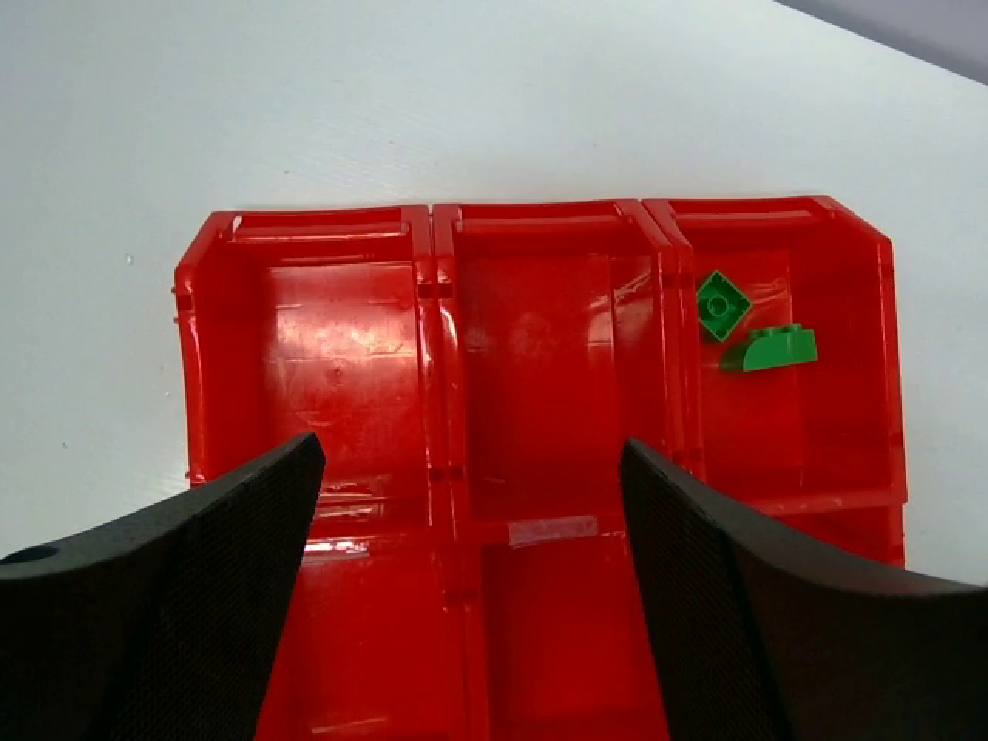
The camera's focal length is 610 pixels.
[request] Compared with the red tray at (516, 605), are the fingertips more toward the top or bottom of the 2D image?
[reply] top
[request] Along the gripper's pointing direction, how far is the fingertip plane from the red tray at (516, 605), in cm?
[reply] 4.8
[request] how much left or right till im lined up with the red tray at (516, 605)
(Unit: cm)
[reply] right 2.1
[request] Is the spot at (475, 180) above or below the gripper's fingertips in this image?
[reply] above
